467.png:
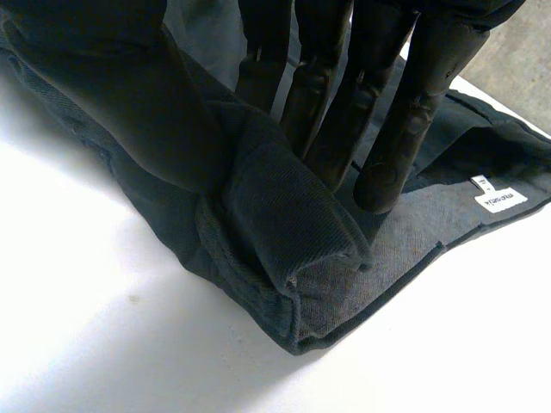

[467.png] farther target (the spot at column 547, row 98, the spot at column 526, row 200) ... The spot at column 547, row 98.
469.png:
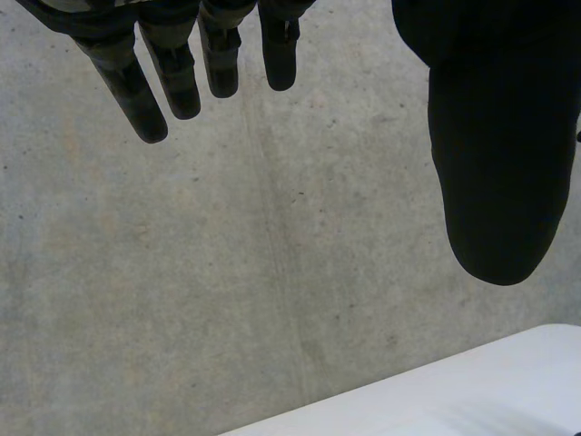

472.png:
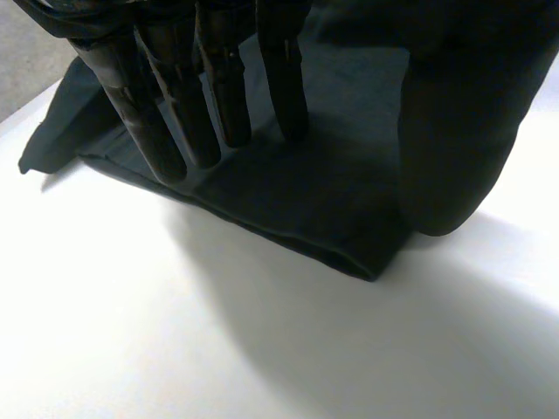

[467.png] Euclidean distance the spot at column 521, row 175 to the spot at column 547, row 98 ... 41 cm.
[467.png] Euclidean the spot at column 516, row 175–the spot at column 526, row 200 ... 4 cm.
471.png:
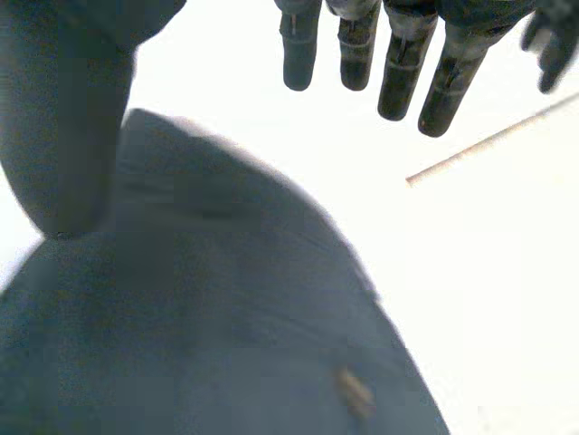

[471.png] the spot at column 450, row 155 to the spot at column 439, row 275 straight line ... 31 cm.
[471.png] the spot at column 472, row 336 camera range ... 64 cm.
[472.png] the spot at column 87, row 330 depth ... 16 cm.
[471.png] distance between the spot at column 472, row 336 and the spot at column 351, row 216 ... 35 cm.
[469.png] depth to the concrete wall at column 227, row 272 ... 70 cm.
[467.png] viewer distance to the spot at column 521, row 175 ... 30 cm.
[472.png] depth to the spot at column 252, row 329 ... 13 cm.
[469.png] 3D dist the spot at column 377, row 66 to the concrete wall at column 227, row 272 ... 58 cm.
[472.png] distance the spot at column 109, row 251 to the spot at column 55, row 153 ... 14 cm.
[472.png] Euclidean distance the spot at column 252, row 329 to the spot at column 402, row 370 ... 5 cm.
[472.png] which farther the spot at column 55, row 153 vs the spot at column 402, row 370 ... The spot at column 55, row 153.
